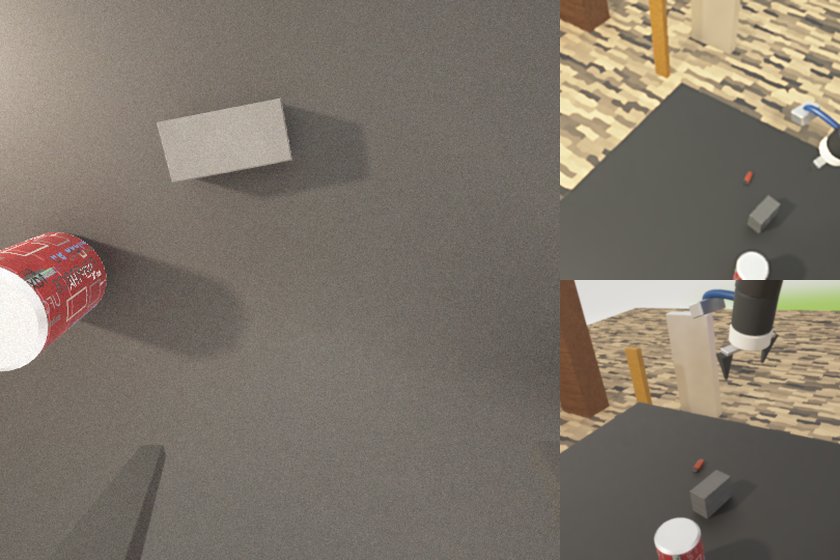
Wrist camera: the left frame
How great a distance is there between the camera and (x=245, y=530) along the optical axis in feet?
1.61

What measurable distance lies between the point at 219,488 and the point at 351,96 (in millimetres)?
386

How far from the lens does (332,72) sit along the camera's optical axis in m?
0.36

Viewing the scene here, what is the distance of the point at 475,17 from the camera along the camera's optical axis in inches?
13.79

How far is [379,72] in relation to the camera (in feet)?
1.19

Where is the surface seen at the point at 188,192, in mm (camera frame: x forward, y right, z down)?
(393, -75, -72)

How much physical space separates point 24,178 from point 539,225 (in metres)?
0.43

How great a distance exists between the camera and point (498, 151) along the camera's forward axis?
377 mm

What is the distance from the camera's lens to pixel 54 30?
36.1 centimetres

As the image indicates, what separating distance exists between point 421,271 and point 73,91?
316 mm

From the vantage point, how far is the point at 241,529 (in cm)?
49.0

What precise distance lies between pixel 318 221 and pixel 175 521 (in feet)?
1.11

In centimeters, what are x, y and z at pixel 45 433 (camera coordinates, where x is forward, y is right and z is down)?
(46.1, -22.2, 14.6)

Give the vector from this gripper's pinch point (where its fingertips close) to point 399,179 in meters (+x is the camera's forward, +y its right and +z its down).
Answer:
(0.283, 0.084, -0.119)

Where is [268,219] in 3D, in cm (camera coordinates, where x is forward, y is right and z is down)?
(39.8, -0.9, -5.1)

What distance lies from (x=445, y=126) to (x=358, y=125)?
0.07m

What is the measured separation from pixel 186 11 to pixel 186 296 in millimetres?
224

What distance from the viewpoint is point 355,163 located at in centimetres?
38.3

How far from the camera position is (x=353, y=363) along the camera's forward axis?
434 mm
